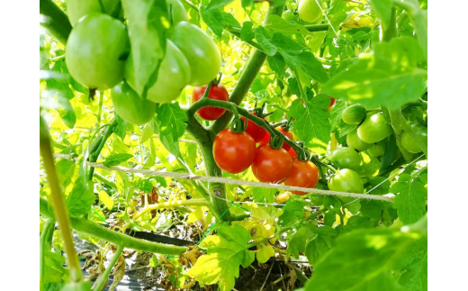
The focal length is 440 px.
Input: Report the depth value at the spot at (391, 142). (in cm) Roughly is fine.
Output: 57 cm.
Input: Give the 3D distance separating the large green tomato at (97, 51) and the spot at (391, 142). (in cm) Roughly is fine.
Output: 43 cm.
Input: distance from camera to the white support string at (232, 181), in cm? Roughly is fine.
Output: 40 cm.
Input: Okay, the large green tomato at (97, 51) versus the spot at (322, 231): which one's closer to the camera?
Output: The large green tomato at (97, 51).
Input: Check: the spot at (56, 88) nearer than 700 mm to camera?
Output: Yep.
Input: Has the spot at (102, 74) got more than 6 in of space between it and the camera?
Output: Yep.
